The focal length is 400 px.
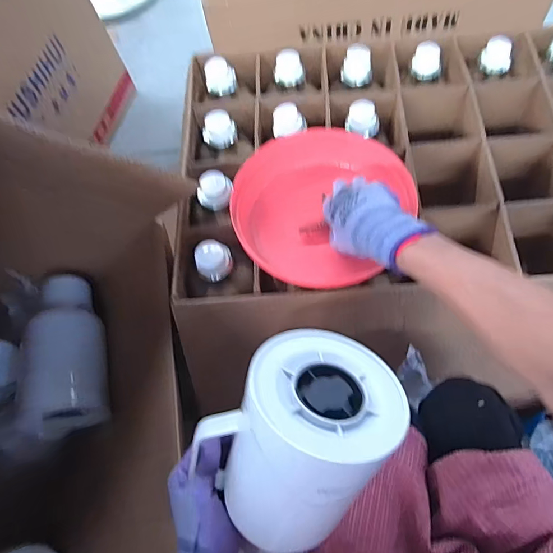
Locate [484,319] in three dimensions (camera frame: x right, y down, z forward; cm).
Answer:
(16.7, 3.5, 30.6)

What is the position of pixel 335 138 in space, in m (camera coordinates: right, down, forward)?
(0.085, -0.194, 0.583)

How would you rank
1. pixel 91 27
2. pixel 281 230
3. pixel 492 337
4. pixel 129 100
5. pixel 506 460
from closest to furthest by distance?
pixel 492 337
pixel 506 460
pixel 281 230
pixel 91 27
pixel 129 100

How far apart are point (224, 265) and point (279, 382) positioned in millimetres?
275

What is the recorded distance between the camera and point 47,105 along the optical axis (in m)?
1.044

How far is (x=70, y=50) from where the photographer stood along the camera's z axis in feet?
3.599

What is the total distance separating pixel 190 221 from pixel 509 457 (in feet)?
1.749

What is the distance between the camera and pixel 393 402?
0.309 meters

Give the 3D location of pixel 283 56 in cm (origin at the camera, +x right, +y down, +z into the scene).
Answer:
(1.5, -35.8, 69.6)

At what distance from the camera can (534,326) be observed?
0.880 feet

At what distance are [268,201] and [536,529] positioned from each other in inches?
18.14

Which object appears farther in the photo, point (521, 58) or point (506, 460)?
point (521, 58)

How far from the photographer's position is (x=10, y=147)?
482mm

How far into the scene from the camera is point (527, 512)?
33.7 cm

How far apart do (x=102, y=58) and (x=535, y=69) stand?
107.9cm

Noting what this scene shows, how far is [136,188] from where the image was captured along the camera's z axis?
606 millimetres

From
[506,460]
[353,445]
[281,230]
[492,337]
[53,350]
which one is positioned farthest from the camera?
[53,350]

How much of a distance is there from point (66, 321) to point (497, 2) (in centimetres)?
97.7

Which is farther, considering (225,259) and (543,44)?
(543,44)

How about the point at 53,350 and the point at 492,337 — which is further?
the point at 53,350

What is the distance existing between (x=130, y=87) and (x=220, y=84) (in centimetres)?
75.1

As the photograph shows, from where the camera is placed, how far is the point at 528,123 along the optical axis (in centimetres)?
67.8

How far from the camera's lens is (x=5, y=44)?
935 mm
